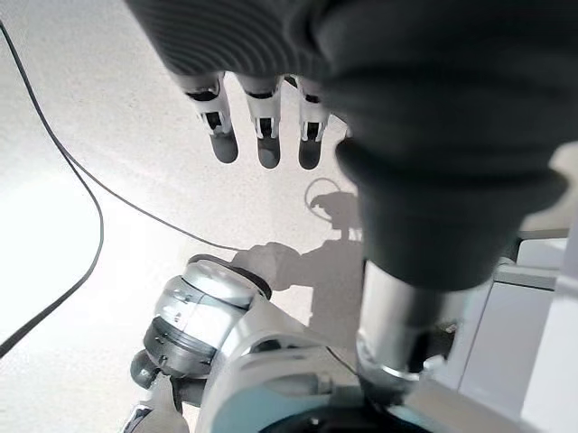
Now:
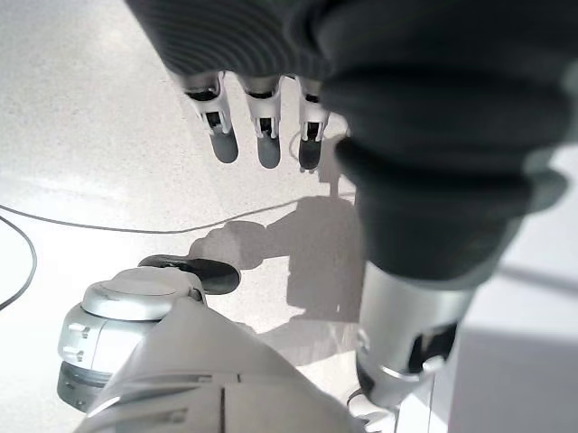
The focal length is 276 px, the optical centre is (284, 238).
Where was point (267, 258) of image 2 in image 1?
[295, 284]
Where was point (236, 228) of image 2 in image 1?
[277, 249]
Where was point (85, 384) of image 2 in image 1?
[172, 343]
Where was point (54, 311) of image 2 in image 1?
[105, 282]
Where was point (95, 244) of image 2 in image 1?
[158, 232]
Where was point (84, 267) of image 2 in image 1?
[142, 249]
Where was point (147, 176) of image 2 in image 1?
[217, 185]
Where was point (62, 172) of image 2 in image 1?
[151, 165]
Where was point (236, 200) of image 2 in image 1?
[284, 224]
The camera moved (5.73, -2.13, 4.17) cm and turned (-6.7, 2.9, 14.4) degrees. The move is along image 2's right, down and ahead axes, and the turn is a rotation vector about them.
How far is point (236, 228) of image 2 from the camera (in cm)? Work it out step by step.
In image 1: (277, 249)
Lens distortion: small
Corrected for the turn = (277, 249) rotated by (6.7, -2.9, -14.4) degrees = (262, 220)
Parallax in x = 262 - 236 = 26 px
Pixels from centre = 262 - 284 = -22 px
Depth = (focal length * move right - pixels from centre * move ahead) / parallax = (276 * 5.73 - (-22) * 4.17) / 26 = (1581.48 - (-91.74)) / 26 = 1673.22 / 26 = 64.4 cm
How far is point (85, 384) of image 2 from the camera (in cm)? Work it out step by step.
In image 1: (172, 343)
Lens distortion: small
Corrected for the turn = (172, 343) rotated by (6.7, -2.9, -14.4) degrees = (186, 335)
Parallax in x = 186 - 85 = 101 px
Pixels from centre = 186 - 284 = -98 px
Depth = (focal length * move right - pixels from centre * move ahead) / parallax = (276 * 5.73 - (-98) * 4.17) / 101 = (1581.48 - (-408.66)) / 101 = 1990.14 / 101 = 19.7 cm
